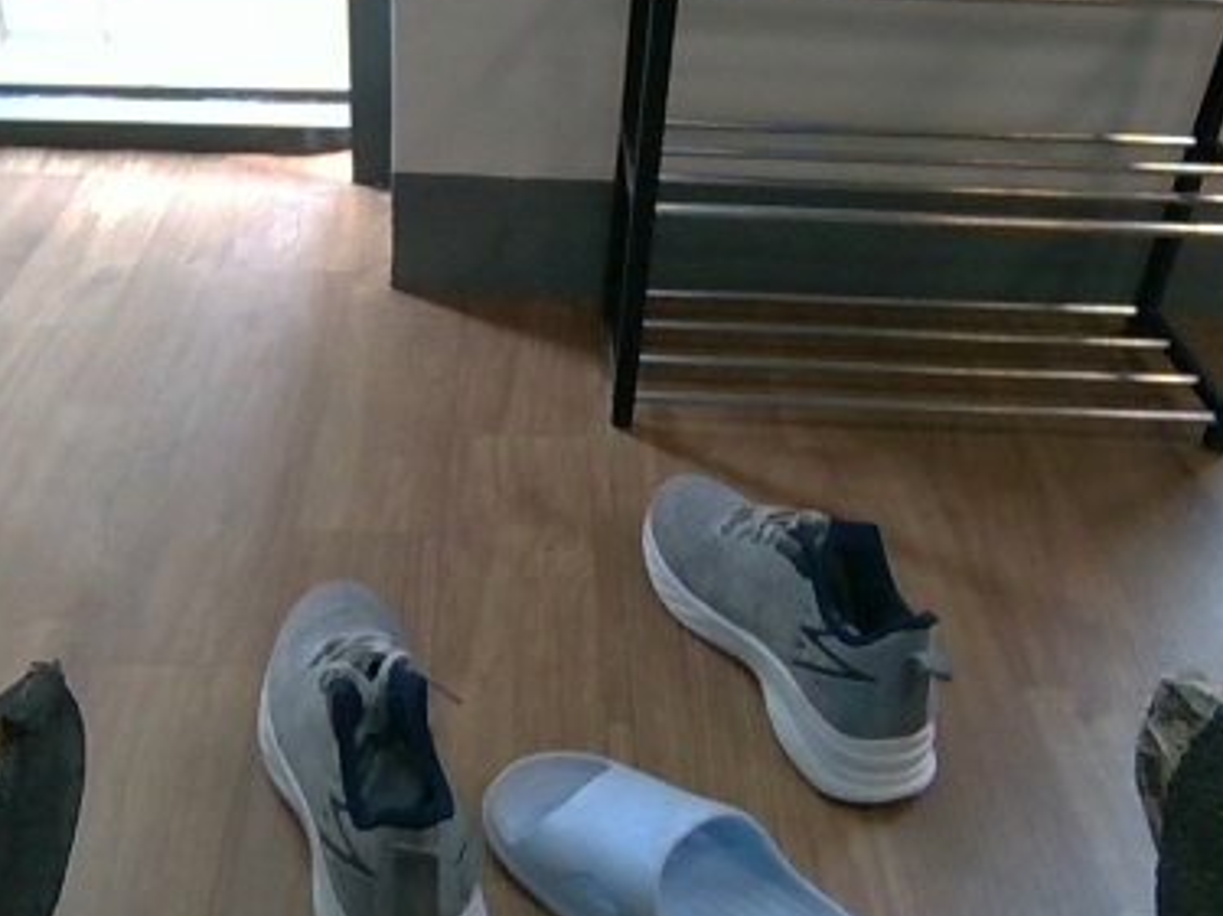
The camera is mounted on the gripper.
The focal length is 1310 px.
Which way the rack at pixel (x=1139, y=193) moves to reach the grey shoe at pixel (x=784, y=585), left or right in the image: left.
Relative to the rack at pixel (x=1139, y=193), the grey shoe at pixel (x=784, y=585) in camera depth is closer.
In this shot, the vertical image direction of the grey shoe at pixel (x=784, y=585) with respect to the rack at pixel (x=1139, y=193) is down.
